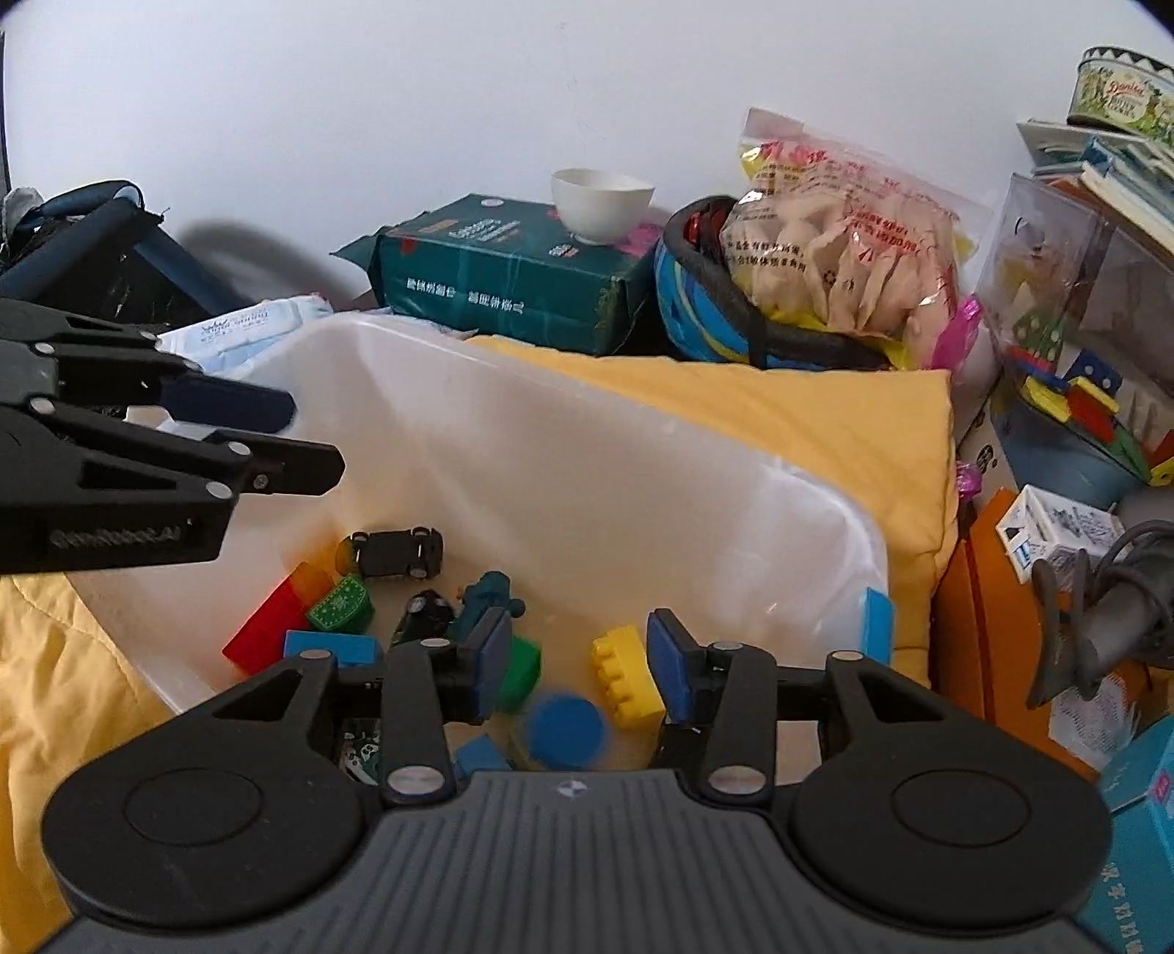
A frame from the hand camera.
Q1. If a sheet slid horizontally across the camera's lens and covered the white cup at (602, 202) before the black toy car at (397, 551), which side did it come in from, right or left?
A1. right

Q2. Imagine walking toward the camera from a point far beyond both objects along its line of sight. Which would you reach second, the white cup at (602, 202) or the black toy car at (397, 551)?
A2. the black toy car

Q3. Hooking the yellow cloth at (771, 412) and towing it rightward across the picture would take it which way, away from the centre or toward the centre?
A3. away from the centre

